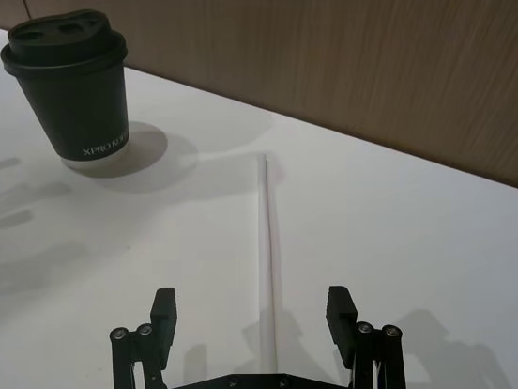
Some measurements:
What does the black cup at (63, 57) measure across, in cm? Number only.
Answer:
8
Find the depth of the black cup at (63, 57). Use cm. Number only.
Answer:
25
